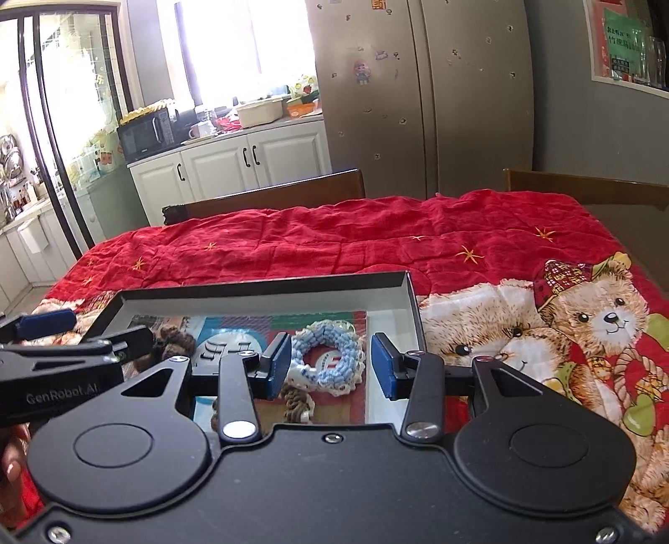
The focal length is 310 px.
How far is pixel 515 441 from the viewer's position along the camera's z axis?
0.05 metres

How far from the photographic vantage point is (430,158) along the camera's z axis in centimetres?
120.5

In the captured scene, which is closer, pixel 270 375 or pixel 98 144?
pixel 270 375

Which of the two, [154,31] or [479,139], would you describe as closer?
[479,139]

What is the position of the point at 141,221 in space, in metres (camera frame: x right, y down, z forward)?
(-1.413, -0.311, 1.987)

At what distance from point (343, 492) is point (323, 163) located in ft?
5.50

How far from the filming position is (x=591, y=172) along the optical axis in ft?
2.67

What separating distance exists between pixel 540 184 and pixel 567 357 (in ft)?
1.46

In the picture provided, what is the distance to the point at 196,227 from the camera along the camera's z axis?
50.7 cm

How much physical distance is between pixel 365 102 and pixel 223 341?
1123 millimetres

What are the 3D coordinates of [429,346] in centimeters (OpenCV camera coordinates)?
(7.7, 6.6, 23.4)

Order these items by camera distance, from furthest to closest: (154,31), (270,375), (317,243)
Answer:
1. (154,31)
2. (317,243)
3. (270,375)

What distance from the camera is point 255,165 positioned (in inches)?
65.17

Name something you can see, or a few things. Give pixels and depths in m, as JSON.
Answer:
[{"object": "box", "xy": [264, 289], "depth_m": 0.283}, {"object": "blue scrunchie", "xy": [330, 356], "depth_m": 0.237}, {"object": "clip", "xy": [174, 337], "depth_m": 0.237}]

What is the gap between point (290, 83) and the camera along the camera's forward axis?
1.69 metres

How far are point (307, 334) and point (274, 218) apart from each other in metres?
0.27

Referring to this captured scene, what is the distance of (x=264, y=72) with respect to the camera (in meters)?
1.77

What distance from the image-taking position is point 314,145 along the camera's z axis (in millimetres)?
1570
